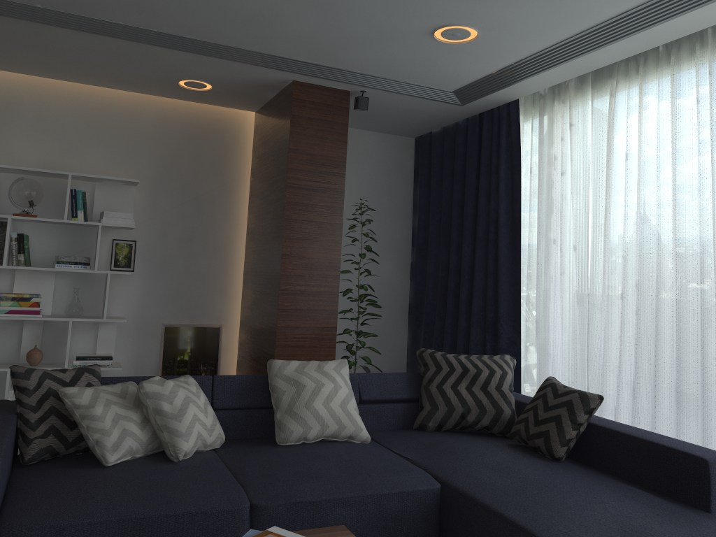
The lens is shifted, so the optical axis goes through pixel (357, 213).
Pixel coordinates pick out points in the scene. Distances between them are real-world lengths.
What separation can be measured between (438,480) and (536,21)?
234 centimetres

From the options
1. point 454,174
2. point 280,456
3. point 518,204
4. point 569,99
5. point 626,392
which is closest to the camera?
point 280,456

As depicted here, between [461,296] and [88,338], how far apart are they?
2982 millimetres

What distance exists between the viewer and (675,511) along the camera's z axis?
237 centimetres

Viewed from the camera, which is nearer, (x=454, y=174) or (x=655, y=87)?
(x=655, y=87)

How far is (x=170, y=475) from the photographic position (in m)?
2.48

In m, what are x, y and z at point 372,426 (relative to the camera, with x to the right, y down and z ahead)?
(0.08, 1.19, 3.44)

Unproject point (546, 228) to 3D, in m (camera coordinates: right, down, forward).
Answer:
(1.34, 0.11, 4.39)

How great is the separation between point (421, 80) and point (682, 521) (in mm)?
3010

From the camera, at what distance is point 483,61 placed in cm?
391

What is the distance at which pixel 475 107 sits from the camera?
4.92 m

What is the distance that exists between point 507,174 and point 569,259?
2.94 feet

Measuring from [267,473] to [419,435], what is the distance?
1030 mm

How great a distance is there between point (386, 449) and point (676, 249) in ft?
6.22

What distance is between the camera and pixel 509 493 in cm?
246

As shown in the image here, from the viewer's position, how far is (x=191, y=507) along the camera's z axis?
7.21ft

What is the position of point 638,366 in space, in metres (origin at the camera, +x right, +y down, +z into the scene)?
(1.61, 0.88, 3.55)

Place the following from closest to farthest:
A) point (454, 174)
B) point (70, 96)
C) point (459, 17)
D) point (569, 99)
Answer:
1. point (459, 17)
2. point (569, 99)
3. point (70, 96)
4. point (454, 174)

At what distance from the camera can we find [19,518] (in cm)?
202

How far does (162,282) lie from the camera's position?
5111 millimetres

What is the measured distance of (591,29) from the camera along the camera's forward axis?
3329 millimetres

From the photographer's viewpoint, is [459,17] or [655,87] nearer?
[459,17]

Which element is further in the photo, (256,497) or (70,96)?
(70,96)
